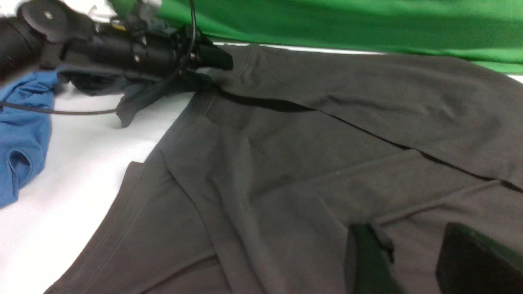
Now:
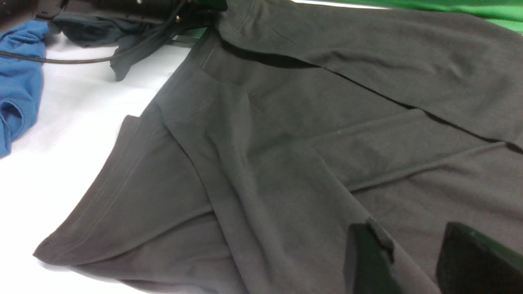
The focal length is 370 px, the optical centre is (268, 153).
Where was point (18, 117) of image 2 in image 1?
[27, 165]
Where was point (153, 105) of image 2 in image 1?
[157, 150]
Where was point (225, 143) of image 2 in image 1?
[227, 186]
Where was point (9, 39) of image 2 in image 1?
[20, 90]
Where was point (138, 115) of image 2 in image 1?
[142, 161]
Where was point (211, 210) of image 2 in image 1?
[214, 254]
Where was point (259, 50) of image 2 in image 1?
[258, 96]
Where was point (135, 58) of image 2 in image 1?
[140, 105]
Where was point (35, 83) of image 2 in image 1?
[44, 131]
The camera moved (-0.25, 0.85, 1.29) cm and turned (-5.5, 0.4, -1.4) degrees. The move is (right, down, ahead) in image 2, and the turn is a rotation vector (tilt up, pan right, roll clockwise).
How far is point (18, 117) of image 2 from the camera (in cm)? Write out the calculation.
Same point in image 1: (27, 165)
Lens distortion: small
Without the rotation = (27, 165) rotated by (5.5, -0.4, 1.4) degrees = (23, 123)
Disparity in y = 123 - 117 = 6 px, too small to triangulate
Depth ≈ 57.0 cm
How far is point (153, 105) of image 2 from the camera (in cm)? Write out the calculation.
Same point in image 1: (157, 150)
Lens distortion: small
Without the rotation = (157, 150) rotated by (5.5, -0.4, 1.4) degrees = (154, 112)
Disparity in y = 112 - 105 = 7 px, too small to triangulate
Depth ≈ 53.2 cm
